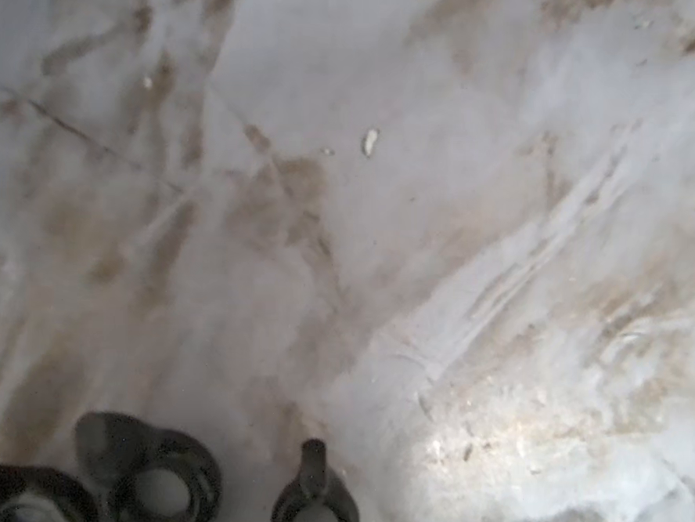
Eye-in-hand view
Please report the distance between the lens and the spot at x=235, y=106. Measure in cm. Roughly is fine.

8 cm

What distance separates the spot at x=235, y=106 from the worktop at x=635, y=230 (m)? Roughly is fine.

0.07 m

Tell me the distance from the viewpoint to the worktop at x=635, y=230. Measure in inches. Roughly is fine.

4 in

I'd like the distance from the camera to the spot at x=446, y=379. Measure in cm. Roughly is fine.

9 cm

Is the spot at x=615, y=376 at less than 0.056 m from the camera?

no

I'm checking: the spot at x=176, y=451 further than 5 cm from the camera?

yes

